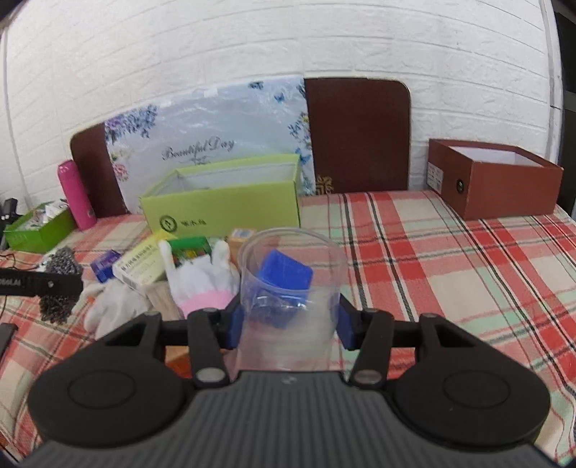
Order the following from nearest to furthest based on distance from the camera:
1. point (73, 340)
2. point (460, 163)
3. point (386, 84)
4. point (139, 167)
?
point (73, 340), point (460, 163), point (386, 84), point (139, 167)

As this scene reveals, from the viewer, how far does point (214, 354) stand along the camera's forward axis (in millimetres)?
66

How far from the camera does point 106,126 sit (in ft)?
1.642

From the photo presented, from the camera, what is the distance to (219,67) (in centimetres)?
45.7

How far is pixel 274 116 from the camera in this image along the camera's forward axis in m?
0.485

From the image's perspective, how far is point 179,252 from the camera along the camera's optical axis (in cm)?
33.3

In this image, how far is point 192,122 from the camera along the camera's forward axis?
1.624 feet

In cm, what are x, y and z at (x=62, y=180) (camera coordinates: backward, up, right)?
(-49.5, 13.7, -58.6)

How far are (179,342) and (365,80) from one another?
52.1cm

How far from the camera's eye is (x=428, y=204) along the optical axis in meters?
0.454

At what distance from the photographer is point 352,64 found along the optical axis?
44.2 centimetres

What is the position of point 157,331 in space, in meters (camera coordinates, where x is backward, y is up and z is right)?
(-0.076, -0.032, -0.043)

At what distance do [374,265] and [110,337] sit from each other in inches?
12.96

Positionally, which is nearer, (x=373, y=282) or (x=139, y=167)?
(x=373, y=282)

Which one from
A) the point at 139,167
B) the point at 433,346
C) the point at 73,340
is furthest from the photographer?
the point at 139,167

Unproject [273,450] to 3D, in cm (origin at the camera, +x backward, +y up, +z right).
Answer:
(-3.6, -3.8, -0.3)

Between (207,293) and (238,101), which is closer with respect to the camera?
(207,293)

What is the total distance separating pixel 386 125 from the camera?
0.477m

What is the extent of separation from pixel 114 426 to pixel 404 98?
1.897 ft

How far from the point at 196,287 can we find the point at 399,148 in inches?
18.07

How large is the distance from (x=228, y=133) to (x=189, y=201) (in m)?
0.183

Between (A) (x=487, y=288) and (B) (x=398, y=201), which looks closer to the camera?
(A) (x=487, y=288)

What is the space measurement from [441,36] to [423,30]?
0.146 ft
